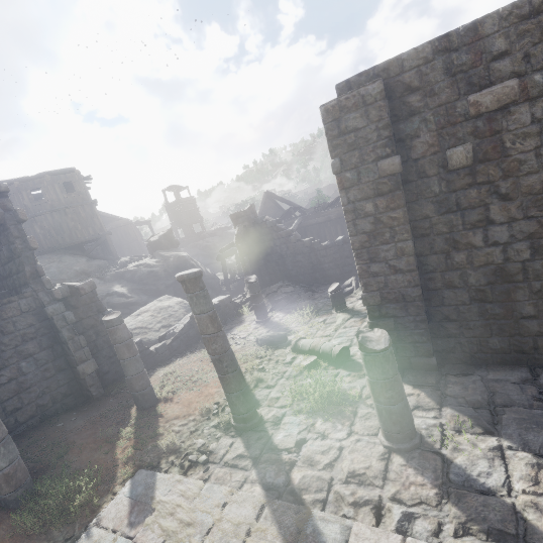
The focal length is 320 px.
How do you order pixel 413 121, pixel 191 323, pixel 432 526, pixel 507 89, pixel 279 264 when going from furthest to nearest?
pixel 279 264 > pixel 191 323 > pixel 413 121 > pixel 507 89 > pixel 432 526

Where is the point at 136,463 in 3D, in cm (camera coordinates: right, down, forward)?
(-302, 430, 692)

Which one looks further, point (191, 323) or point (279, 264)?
point (279, 264)

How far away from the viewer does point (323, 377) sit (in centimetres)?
888

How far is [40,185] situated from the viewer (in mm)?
24997

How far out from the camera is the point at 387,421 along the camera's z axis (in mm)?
5764

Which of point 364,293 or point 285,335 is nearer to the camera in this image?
point 364,293

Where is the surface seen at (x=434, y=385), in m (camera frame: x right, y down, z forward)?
(3.64, 2.56, 7.35)

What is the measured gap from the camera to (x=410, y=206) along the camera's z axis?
286 inches

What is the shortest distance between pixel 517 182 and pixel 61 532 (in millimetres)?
10727

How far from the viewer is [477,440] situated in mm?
5621

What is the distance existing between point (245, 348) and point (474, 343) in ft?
25.2

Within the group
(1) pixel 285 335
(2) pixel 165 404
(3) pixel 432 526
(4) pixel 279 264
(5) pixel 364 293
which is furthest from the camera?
(4) pixel 279 264

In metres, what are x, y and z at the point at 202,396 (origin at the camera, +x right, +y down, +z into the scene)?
(-2.07, 3.72, 9.39)

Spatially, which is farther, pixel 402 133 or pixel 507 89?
pixel 402 133

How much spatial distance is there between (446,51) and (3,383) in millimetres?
12943

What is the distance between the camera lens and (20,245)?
9259 mm

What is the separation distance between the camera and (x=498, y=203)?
6611mm

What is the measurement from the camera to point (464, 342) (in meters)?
7.70

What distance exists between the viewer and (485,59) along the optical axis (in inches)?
241

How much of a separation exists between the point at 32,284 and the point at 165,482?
24.2 feet

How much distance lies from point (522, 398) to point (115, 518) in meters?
7.96

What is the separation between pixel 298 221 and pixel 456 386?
1866 centimetres
